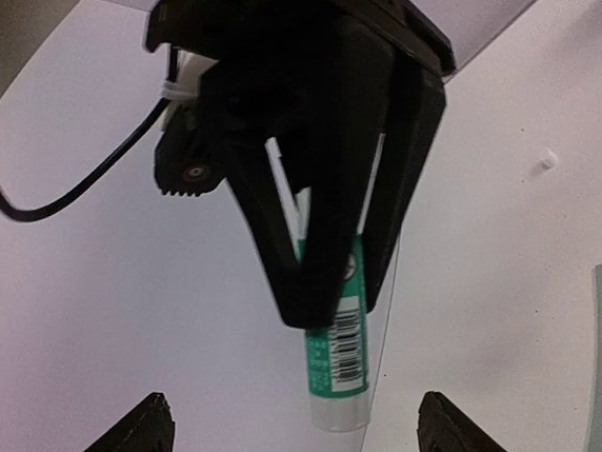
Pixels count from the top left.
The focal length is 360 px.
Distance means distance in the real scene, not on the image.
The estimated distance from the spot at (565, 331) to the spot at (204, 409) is 0.527m.
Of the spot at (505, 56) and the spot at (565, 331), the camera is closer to the spot at (565, 331).
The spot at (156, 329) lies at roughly 0.540m from the camera.
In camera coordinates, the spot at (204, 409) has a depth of 0.520m.
